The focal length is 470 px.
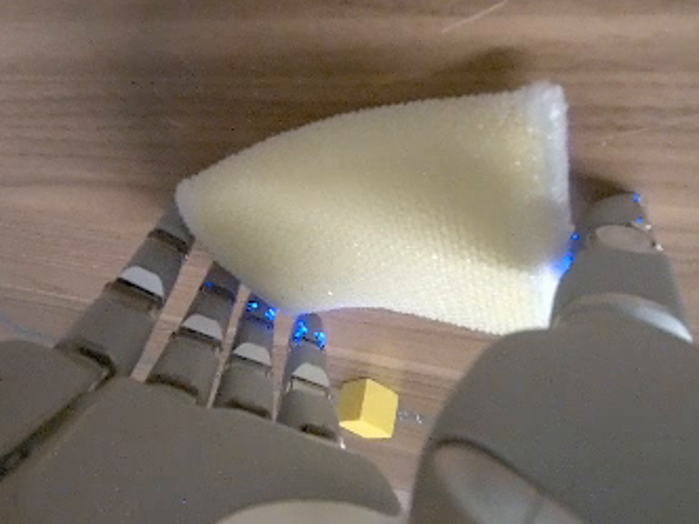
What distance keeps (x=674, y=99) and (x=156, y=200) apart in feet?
0.53

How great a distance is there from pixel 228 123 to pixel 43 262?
183mm

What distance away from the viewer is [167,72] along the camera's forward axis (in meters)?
0.13

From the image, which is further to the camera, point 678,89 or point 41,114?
point 41,114

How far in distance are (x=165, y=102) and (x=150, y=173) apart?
0.04 m

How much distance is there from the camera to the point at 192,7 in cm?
11.5

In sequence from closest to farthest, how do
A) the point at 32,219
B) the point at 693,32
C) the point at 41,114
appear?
the point at 693,32
the point at 41,114
the point at 32,219

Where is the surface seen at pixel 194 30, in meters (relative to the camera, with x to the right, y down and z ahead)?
(-0.040, -0.055, 0.120)

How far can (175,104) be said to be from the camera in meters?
0.14

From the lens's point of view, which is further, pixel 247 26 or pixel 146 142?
pixel 146 142

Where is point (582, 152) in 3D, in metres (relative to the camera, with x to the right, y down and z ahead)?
(0.058, -0.025, 0.128)

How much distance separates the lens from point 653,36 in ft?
0.34

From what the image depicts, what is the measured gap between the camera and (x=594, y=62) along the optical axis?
0.11 m

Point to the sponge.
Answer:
[384, 219]

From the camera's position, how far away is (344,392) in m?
0.29

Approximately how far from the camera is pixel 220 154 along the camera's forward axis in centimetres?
15.4

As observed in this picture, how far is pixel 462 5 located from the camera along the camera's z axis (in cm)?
10.5
